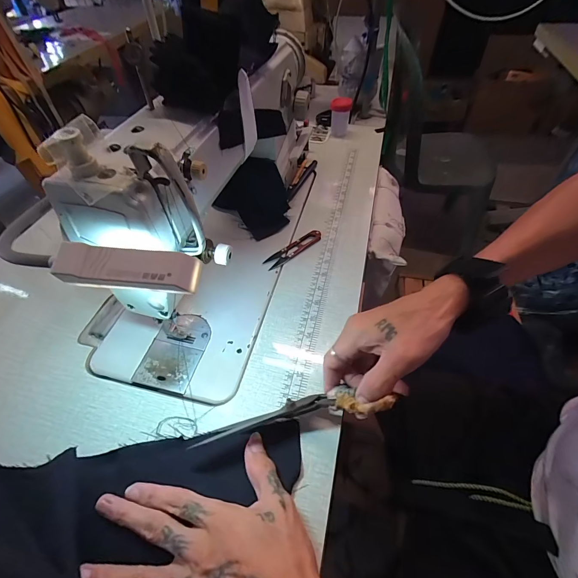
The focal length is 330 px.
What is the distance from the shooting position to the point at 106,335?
15.88 inches

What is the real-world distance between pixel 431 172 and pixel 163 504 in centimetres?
135.9

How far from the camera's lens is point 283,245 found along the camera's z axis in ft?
1.638

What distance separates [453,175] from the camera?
129.9 cm

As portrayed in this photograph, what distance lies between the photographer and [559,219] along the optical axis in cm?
29.5

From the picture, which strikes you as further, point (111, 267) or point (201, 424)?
point (201, 424)

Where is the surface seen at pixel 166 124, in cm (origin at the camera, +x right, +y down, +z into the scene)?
(-10.4, -14.0, 27.9)

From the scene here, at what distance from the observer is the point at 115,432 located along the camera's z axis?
1.088ft

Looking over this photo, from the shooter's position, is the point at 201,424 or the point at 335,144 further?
the point at 335,144

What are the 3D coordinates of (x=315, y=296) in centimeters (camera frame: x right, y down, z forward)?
(3.6, 0.9, 43.6)

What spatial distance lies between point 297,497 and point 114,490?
0.160 metres

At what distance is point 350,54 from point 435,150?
30.75 inches

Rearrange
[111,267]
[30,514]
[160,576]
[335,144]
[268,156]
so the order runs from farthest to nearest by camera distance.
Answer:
[335,144]
[268,156]
[30,514]
[160,576]
[111,267]

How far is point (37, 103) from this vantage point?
1.070 metres

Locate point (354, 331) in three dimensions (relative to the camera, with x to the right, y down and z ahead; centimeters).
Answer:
(6.1, 3.9, 30.6)

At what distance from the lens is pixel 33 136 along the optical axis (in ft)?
3.551

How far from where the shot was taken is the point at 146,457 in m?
0.308

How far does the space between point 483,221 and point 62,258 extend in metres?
1.801

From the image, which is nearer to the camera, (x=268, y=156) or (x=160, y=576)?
(x=160, y=576)

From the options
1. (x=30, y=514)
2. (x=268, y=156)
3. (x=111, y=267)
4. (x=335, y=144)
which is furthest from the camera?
(x=335, y=144)

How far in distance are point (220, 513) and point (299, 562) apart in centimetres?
6.8

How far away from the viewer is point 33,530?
26.8cm

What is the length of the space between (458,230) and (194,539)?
1574mm
